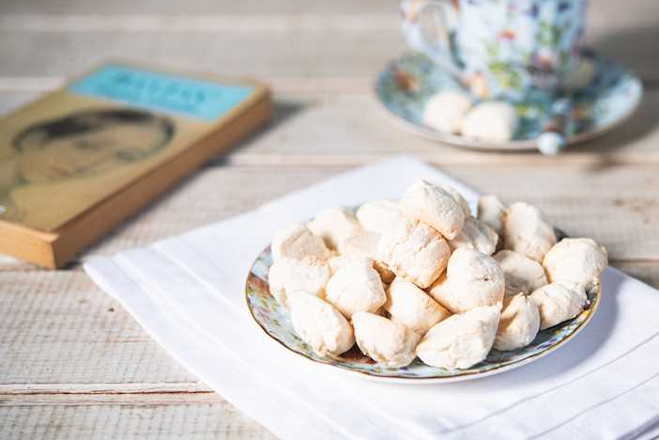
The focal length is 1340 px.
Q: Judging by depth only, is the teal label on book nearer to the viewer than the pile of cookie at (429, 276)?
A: No.
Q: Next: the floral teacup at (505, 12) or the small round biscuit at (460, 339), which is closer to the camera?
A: The small round biscuit.
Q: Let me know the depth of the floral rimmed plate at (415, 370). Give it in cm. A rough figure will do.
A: 53 cm.
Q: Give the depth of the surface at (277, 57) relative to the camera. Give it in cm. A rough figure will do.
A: 88 cm.
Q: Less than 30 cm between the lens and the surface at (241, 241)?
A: No.
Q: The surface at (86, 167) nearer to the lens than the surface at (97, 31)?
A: Yes.
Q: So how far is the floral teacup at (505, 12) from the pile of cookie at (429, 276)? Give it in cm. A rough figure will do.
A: 23 cm.
